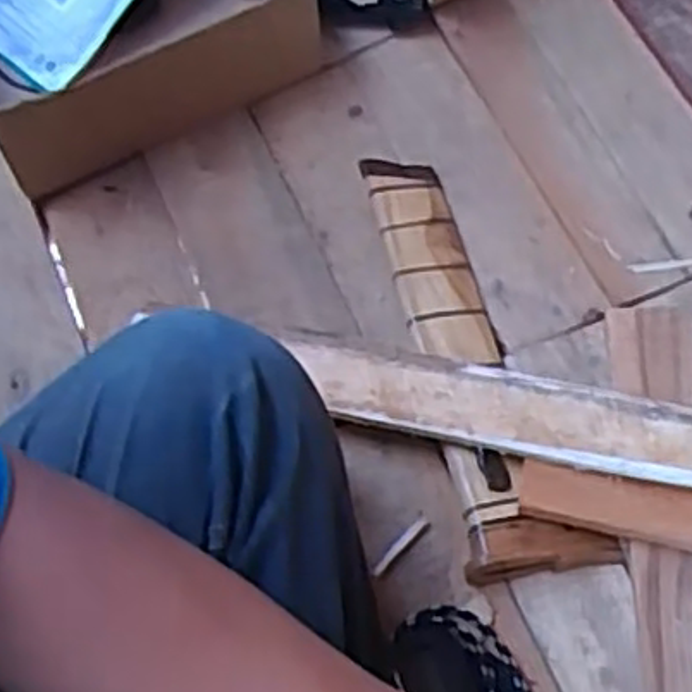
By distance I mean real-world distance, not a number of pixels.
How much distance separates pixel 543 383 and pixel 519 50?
0.339 metres

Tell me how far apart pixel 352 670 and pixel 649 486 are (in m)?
0.287

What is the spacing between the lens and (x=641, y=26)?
2.939ft

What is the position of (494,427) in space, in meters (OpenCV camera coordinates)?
(0.094, 0.051, 0.669)

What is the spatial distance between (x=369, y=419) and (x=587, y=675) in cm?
21.1

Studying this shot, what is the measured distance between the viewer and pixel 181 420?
480 millimetres

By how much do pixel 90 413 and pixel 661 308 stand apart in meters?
0.417

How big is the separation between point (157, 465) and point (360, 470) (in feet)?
0.858

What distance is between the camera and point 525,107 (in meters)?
0.866

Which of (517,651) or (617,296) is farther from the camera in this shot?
(617,296)

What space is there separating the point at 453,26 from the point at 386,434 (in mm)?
396

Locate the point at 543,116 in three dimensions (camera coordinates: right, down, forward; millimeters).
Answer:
(158, -184, 859)

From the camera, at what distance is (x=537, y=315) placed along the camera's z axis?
30.18 inches

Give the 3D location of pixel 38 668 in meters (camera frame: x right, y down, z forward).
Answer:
(-0.116, 0.123, 0.415)

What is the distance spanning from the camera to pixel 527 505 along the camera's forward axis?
0.657 metres

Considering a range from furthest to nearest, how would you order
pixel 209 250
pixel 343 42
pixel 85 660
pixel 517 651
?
pixel 343 42
pixel 209 250
pixel 517 651
pixel 85 660

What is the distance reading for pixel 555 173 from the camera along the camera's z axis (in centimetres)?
82.5

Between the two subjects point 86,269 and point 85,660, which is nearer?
point 85,660

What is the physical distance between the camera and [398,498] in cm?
70.4

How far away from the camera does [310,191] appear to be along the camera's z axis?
0.849 metres

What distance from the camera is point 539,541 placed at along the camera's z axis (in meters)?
0.655

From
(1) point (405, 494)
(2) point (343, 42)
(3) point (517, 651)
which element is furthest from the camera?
(2) point (343, 42)

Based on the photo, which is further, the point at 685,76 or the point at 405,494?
the point at 685,76
